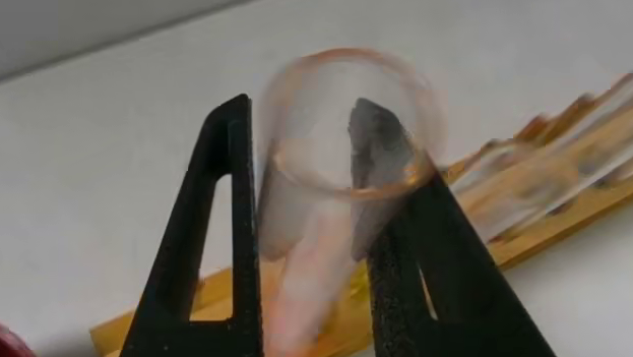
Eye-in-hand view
Could you check which is nearer to the camera, the point at x=73, y=326 or the point at x=183, y=144?
The point at x=73, y=326
Give me the range from the camera to the point at x=19, y=277. Answer in mm.
314 mm
How far into the scene is the point at x=569, y=234, counting from the camera? Answer in mm.
386 mm
